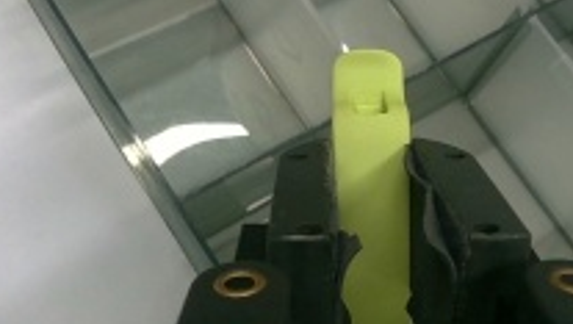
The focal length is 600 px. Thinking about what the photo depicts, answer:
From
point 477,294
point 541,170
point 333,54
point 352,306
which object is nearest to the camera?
point 477,294

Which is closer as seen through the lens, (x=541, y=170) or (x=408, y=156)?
(x=408, y=156)

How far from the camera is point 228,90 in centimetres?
17.4

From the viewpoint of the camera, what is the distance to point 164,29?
17.8cm

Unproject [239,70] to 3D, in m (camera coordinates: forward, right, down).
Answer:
(0.177, -0.013, -0.026)

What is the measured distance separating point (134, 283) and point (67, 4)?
8.1cm

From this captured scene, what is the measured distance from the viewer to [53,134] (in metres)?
0.16

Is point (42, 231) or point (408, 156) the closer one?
point (408, 156)

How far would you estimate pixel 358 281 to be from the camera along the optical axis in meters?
0.10

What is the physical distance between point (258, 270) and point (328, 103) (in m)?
0.08

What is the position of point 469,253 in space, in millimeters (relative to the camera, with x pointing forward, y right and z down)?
(73, 23, 11)

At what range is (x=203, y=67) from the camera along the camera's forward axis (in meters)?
0.18

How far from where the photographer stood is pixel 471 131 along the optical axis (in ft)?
0.59

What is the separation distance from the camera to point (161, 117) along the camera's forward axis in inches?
6.61

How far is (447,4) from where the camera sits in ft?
0.56

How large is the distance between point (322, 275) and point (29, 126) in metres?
0.12

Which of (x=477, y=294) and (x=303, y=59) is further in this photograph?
(x=303, y=59)

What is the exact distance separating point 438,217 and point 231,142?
0.301 ft

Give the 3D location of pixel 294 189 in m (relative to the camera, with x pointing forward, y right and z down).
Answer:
(0.090, 0.001, 0.004)

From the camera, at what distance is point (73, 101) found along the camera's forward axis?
0.17 metres

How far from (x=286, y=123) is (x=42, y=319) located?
8.1 centimetres

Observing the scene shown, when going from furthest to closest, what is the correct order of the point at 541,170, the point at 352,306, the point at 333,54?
the point at 541,170 → the point at 333,54 → the point at 352,306
